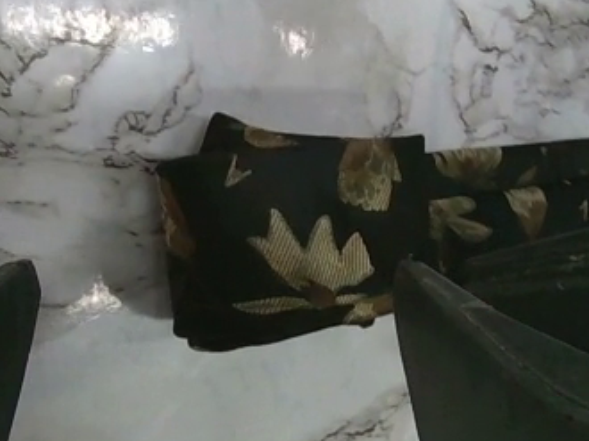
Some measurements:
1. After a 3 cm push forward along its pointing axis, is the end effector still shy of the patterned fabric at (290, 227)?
no
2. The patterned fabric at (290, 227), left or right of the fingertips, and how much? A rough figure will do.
About 2 cm right.
